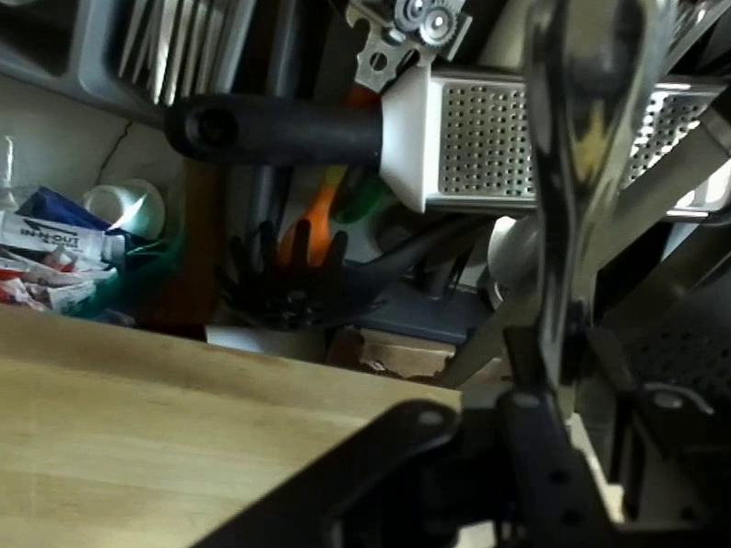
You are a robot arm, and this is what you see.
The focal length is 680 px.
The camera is 15.7 cm above the work surface.
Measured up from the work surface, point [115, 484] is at 0.0 cm.
